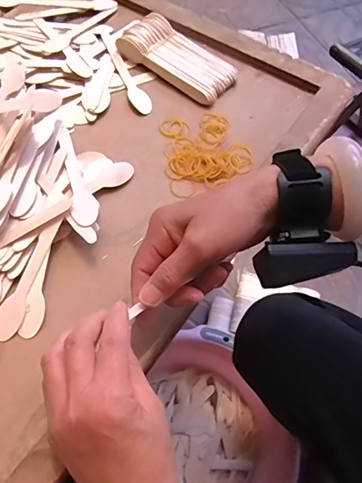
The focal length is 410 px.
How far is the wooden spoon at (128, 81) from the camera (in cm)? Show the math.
Opposite edges: (99, 34), (148, 114)
Real span parallel to the image plane ≈ 12.8 cm
Span in pixels = √((148 - 99)² + (114 - 34)²) = 94 px
Distance = focal length × real span / span in pixels = 410 × 12.8 / 94 = 55.8 cm
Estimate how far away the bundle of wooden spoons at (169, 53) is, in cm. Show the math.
Opposite edges: (129, 27), (222, 94)
Real span parallel to the image plane ≈ 15.4 cm
Span in pixels = √((222 - 129)² + (94 - 27)²) = 115 px
Distance = focal length × real span / span in pixels = 410 × 15.4 / 115 = 54.9 cm
